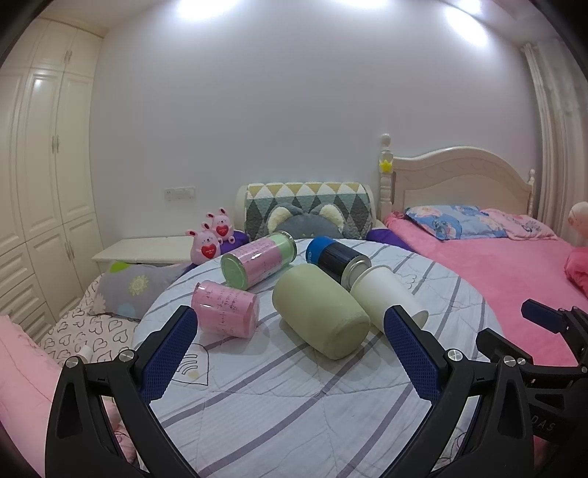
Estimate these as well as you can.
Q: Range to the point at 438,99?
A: roughly 40.4 inches
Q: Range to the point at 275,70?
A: roughly 40.9 inches
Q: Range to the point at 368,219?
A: roughly 44.1 inches
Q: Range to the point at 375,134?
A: roughly 45.4 inches
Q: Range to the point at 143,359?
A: roughly 2.4 inches
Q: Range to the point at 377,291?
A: roughly 9.7 inches
